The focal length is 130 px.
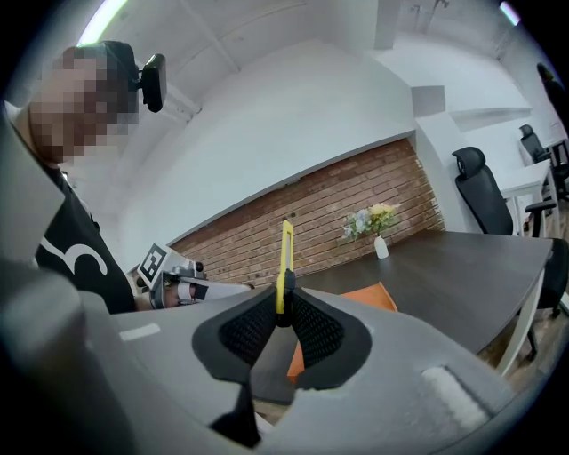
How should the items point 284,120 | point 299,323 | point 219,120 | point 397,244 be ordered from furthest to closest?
point 219,120
point 284,120
point 397,244
point 299,323

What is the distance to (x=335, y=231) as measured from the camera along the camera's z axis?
2.869ft

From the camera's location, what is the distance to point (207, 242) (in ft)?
3.953

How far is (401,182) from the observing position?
0.738 metres

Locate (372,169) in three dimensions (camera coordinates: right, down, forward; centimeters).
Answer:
(60.8, -37.8, 79.7)

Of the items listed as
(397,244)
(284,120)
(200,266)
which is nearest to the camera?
(200,266)

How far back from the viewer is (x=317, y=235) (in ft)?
2.983

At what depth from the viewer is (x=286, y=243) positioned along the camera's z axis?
13.1cm

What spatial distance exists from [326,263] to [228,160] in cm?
109.2

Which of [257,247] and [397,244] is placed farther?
[257,247]

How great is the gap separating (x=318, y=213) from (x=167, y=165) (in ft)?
6.104

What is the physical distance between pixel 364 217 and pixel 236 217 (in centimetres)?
95.4

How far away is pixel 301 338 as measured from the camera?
3.44 inches

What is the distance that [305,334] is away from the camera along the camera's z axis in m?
0.083

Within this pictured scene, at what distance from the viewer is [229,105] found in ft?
3.281

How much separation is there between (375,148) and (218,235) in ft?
4.826

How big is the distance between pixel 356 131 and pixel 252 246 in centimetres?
111.0

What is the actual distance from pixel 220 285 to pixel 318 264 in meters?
0.845

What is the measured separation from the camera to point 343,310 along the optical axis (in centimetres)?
6.8

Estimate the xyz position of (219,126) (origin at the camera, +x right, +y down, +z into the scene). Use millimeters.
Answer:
(-620, -914, 1025)

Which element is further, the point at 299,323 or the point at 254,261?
the point at 254,261

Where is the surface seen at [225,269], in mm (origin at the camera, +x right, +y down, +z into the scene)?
(-551, 424, 1141)
